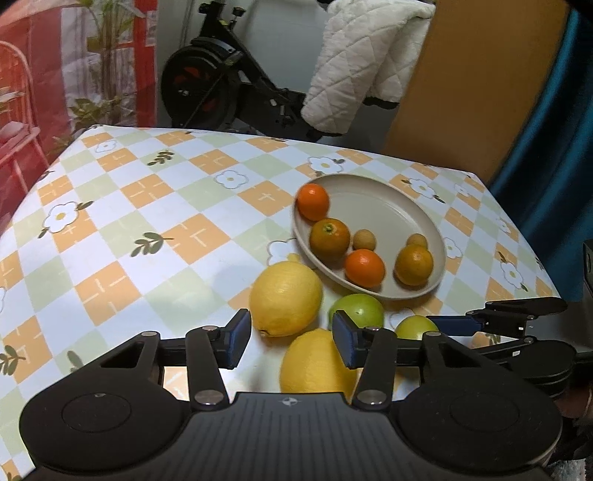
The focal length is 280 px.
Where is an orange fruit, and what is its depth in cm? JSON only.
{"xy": [363, 266], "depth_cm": 25.7}
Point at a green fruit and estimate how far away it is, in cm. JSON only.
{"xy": [363, 308], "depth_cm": 21.5}
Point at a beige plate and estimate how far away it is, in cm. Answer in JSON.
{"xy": [365, 202], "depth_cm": 36.3}
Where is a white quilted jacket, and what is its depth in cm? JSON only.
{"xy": [373, 40], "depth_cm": 56.8}
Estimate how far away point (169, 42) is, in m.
1.025
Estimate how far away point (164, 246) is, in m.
0.267
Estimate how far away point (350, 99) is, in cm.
71.2
